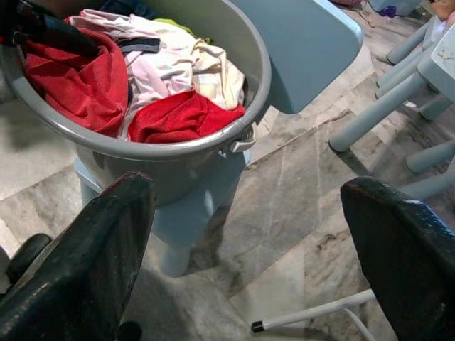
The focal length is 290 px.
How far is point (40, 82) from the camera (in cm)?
31.6
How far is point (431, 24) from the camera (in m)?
1.35
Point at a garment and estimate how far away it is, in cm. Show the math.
Pixel: (185, 116)
Edge pixels: (129, 130), (220, 108)
Size in pixels = √((220 − 129)² + (130 − 108)²) = 94 px
Real size ≈ 11.8 cm
Distance = focal length × real size ÷ size in pixels = 290 × 11.8 ÷ 94 = 36.4 cm
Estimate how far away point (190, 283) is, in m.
0.83
